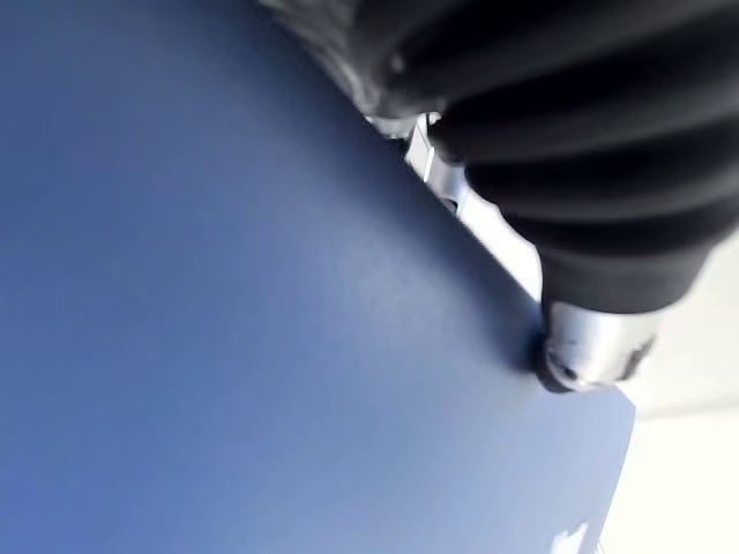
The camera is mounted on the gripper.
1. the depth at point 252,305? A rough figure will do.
5 cm.
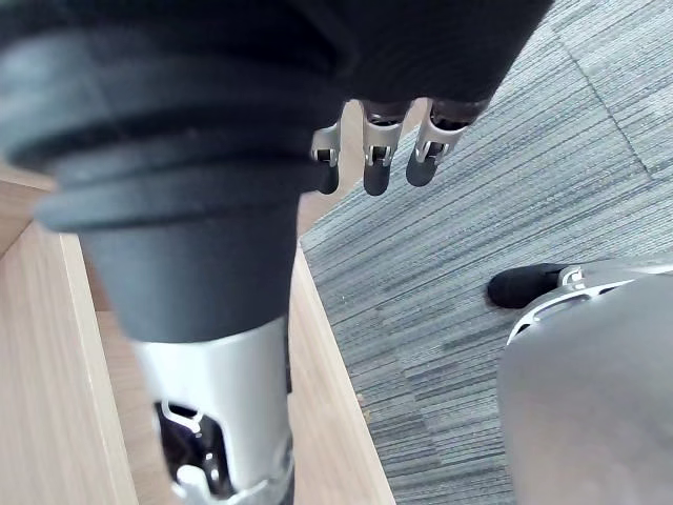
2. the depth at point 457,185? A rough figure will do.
59 cm.
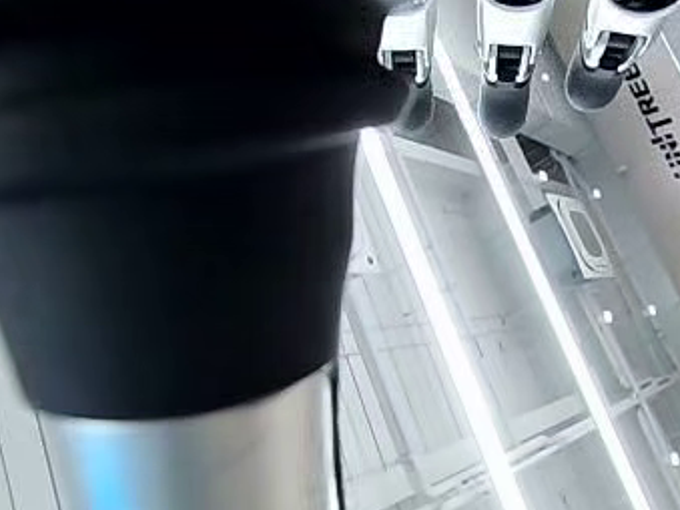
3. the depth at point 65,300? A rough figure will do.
7 cm.
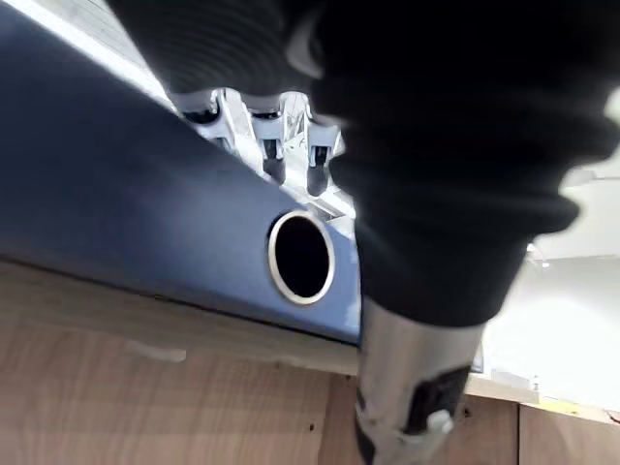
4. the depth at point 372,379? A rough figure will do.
7 cm.
